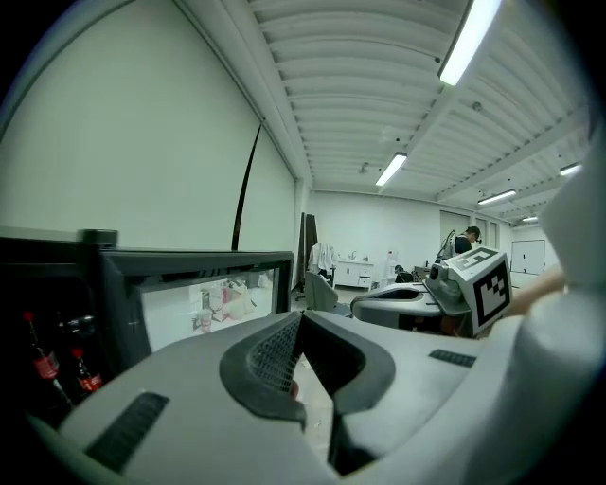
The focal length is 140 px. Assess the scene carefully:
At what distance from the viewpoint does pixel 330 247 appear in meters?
2.825

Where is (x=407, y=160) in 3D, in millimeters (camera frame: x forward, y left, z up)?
(2232, -2095, 1621)

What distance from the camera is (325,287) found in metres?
1.217

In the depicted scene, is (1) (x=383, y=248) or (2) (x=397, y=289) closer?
(2) (x=397, y=289)

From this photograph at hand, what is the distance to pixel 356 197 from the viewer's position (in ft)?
12.842

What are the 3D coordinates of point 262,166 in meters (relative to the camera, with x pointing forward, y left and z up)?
(1.713, 0.512, 0.996)

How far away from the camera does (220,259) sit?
183 mm

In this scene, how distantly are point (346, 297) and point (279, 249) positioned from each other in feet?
5.823

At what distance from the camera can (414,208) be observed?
11.763ft

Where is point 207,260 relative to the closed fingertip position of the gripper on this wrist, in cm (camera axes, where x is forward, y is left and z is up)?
(5.6, 13.0, 2.9)

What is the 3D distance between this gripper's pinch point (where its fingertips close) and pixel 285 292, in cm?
29.6

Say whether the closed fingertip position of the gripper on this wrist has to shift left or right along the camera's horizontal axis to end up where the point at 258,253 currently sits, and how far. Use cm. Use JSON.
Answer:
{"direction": "left", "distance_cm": 9.1}

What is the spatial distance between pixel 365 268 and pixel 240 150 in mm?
3532

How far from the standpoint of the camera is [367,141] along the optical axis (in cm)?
202.9

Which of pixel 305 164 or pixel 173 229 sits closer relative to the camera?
pixel 173 229

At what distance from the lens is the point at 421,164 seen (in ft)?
7.252

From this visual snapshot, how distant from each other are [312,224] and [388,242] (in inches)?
88.57

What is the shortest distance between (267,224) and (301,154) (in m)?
1.610

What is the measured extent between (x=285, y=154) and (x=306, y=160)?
0.715 meters

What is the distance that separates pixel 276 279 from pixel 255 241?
1490 mm

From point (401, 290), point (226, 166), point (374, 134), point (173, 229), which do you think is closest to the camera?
point (401, 290)

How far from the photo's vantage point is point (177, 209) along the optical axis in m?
0.734

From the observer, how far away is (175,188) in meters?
0.688

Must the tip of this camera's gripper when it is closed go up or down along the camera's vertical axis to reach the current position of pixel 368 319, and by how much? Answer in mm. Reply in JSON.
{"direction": "down", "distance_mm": 39}

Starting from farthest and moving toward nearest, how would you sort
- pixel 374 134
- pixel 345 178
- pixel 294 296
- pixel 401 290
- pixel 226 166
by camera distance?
pixel 345 178 > pixel 294 296 > pixel 374 134 > pixel 226 166 > pixel 401 290

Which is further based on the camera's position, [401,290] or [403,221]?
[403,221]

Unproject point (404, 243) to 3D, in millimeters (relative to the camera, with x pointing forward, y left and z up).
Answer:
(3551, -2912, -49)
